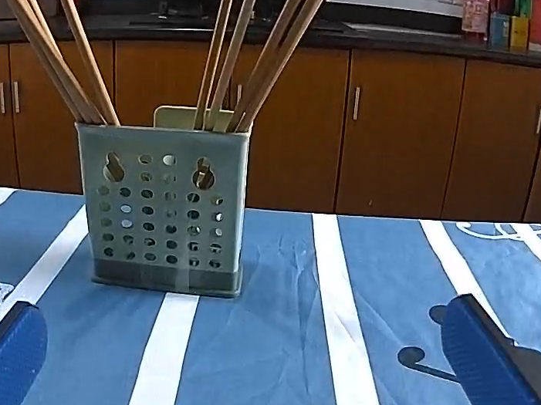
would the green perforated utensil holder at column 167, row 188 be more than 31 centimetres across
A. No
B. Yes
A
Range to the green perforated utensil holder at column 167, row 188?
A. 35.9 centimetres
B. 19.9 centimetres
A
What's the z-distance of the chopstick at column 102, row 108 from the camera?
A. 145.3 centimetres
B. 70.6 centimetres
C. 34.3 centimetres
C
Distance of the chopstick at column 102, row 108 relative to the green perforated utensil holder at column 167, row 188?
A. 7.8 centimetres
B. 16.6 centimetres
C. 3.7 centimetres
A
